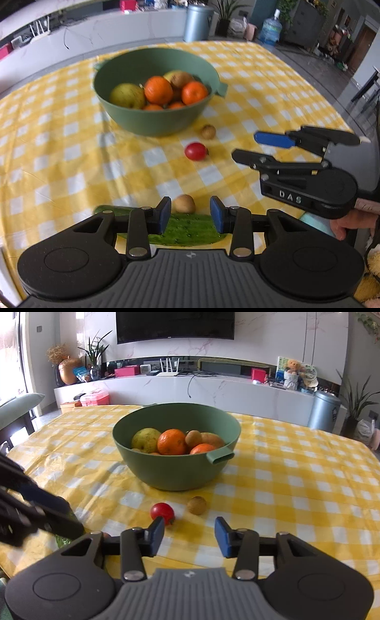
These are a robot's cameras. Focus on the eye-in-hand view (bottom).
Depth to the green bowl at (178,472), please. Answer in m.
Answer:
0.229 m
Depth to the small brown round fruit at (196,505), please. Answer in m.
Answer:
0.233 m
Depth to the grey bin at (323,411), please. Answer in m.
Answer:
1.188 m
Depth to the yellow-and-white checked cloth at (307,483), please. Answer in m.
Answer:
0.293 m
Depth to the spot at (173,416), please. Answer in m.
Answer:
0.363 m
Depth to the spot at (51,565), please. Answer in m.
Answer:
0.049 m
